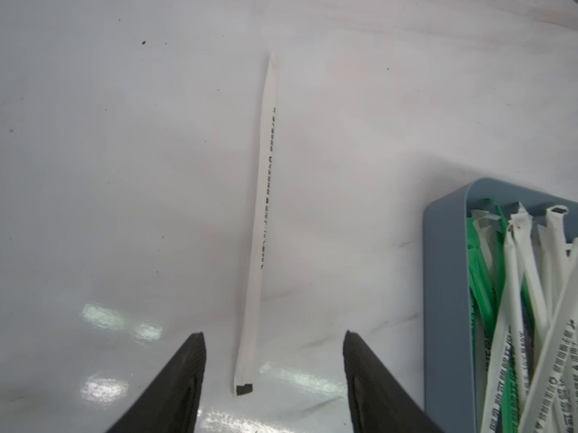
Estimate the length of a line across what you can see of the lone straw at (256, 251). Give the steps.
Physical size ≈ 22.4 cm
Edge pixels: (242, 395), (276, 58)
Apparent size = √((276 - 242)² + (395 - 58)²) = 339 px
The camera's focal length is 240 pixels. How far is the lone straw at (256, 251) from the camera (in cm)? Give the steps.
Distance from the camera = focal length × physical size / apparent size = 240 × 22.4 / 339 = 15.9 cm
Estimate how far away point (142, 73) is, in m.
0.167
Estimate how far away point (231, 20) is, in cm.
19.2
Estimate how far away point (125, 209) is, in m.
0.149
